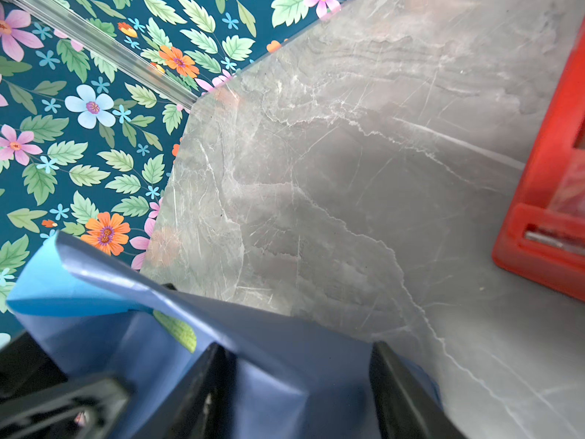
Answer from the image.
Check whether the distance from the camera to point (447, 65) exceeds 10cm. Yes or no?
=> Yes.
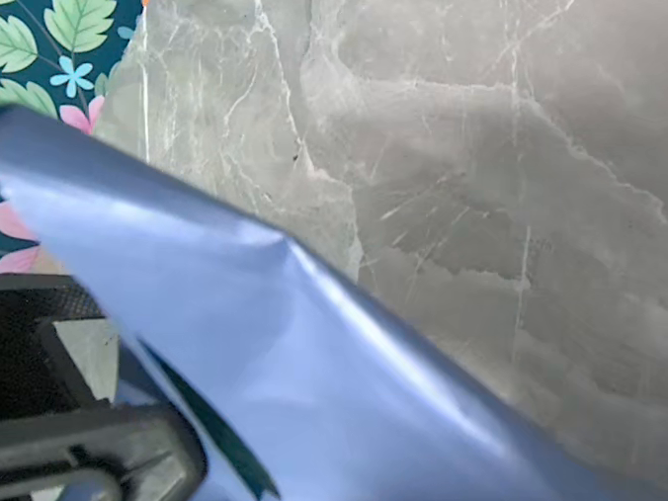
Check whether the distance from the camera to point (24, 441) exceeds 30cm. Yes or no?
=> No.
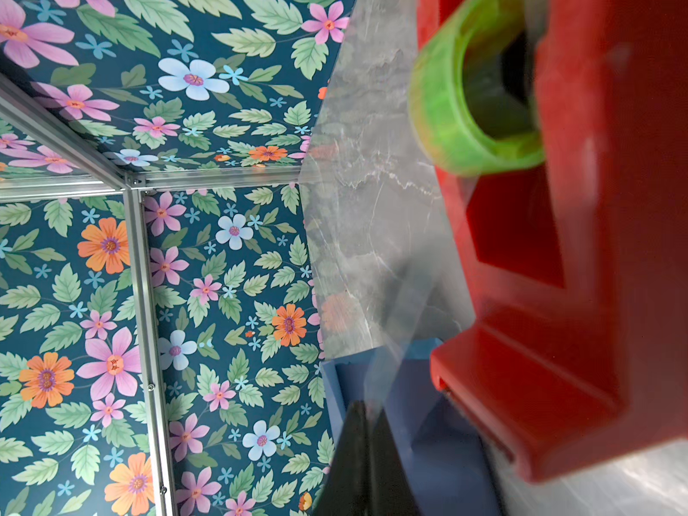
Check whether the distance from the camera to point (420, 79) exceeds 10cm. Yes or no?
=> No.
